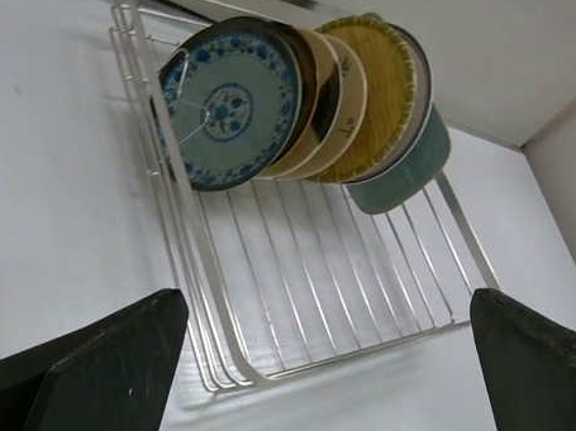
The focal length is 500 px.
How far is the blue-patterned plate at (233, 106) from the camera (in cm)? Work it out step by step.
Real size ≈ 13.9 cm
Edges: (213, 26), (259, 172)
Size in the image = √((259 − 213)² + (172 − 26)²) = 153 px
Distance from the camera = focal length × real size ÷ size in the image = 500 × 13.9 ÷ 153 = 45.4 cm
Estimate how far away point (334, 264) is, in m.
0.53
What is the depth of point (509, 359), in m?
0.12
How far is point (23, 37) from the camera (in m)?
0.44
